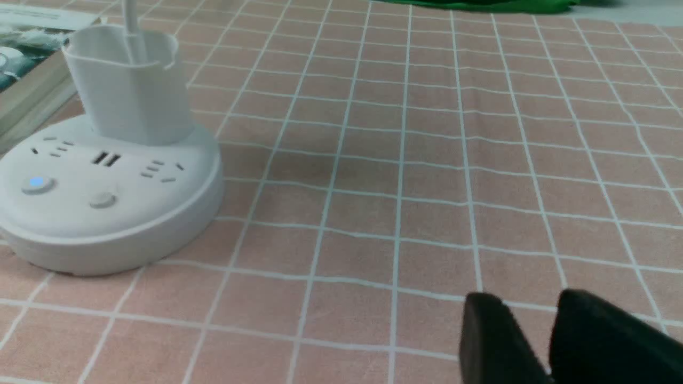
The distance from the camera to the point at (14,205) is 0.269 m.
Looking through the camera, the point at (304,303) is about 0.269 m away.
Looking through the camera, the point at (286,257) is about 0.292 m away.
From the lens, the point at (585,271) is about 0.298 m away.
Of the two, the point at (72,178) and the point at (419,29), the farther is the point at (419,29).
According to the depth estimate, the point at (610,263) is 0.304 m from the camera.
